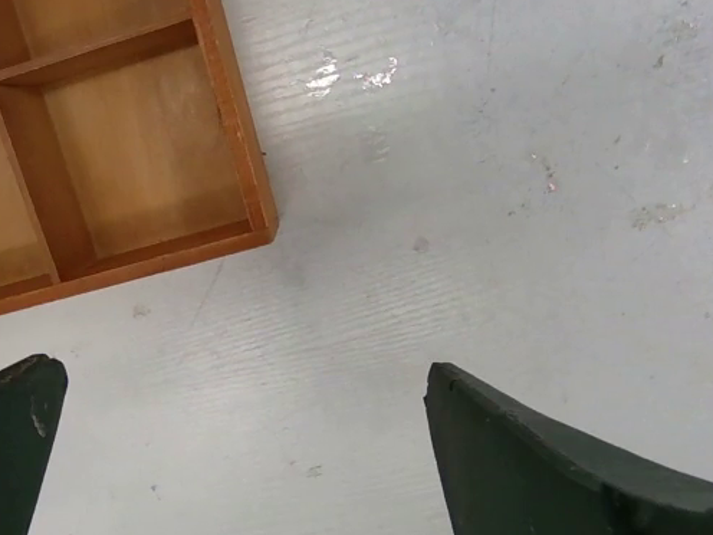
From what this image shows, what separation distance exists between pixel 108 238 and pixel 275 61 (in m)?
0.110

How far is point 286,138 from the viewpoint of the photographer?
27.9 cm

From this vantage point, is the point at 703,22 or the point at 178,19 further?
the point at 703,22

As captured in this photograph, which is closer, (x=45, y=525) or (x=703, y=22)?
(x=703, y=22)

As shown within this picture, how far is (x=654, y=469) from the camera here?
9.0 cm

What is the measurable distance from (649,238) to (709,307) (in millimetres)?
44

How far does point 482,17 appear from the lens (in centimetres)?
27.3

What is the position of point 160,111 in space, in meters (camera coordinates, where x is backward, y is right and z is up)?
(-0.269, -0.087, 0.069)

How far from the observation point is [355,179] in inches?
11.21

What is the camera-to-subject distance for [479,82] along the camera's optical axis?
279 millimetres

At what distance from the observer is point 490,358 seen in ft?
1.006

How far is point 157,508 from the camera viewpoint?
0.317 meters

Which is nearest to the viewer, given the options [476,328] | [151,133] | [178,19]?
[178,19]

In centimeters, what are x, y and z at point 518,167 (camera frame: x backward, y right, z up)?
(-28.8, 6.9, 4.3)

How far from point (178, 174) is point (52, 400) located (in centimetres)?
16.1

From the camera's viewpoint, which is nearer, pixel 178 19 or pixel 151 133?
pixel 178 19

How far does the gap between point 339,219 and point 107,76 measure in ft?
0.397

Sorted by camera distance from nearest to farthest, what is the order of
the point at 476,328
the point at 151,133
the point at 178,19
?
the point at 178,19
the point at 151,133
the point at 476,328

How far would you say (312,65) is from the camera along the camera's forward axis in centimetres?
27.3

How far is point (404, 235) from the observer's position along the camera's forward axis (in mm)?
291

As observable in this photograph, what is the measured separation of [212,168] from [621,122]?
17.7 cm

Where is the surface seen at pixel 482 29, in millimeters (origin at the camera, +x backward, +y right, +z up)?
(-274, 51, 99)

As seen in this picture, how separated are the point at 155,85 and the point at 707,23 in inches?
9.02
